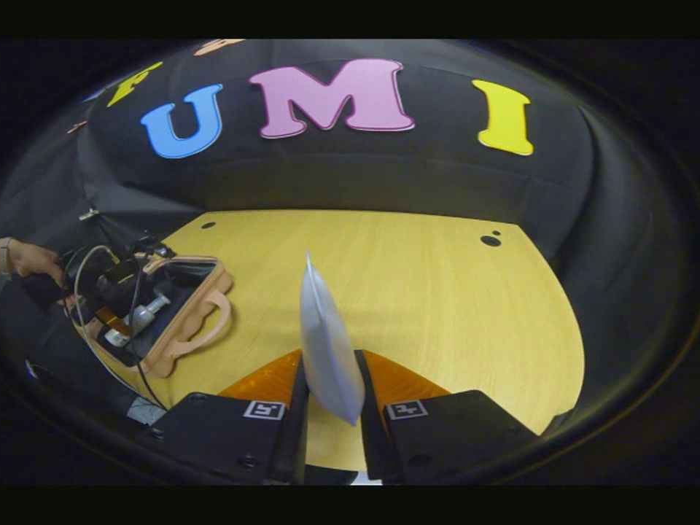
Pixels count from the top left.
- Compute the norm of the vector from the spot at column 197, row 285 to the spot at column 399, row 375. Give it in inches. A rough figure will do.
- 17 inches
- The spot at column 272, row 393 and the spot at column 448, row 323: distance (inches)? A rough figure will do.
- 12 inches
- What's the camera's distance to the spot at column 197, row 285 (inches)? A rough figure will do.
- 15 inches
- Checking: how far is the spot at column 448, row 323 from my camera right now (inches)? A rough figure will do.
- 12 inches
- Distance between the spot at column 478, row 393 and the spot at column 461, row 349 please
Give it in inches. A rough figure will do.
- 9 inches
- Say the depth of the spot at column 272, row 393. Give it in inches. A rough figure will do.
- 3 inches
